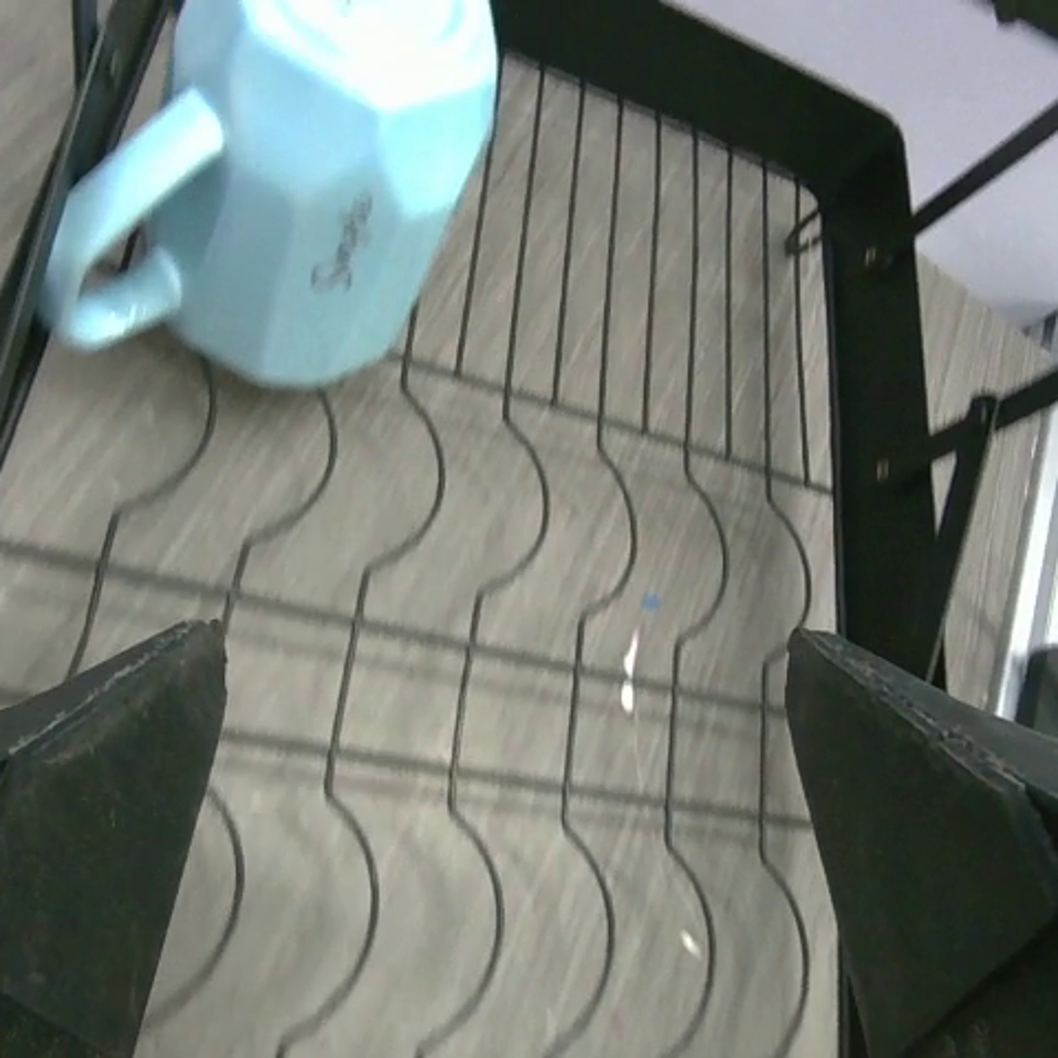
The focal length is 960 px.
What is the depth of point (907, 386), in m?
0.346
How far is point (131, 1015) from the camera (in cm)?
11.4
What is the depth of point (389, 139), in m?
0.219
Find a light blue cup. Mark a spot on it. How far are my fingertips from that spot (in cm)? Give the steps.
Where the fingertips would meet: pixel (503, 650), depth ≈ 14.9 cm
Light blue cup: pixel (296, 166), depth ≈ 22.6 cm
Forward = object depth − fingertip depth = 22.6 − 14.9 = 7.7 cm
Right of the fingertips ≈ -5.1 cm
Down from the fingertips ≈ -10.6 cm
Straight-line distance = √(forward² + right² + down²) = √(7.7² + (-5.1)² + (-10.6)²) = 14.1 cm
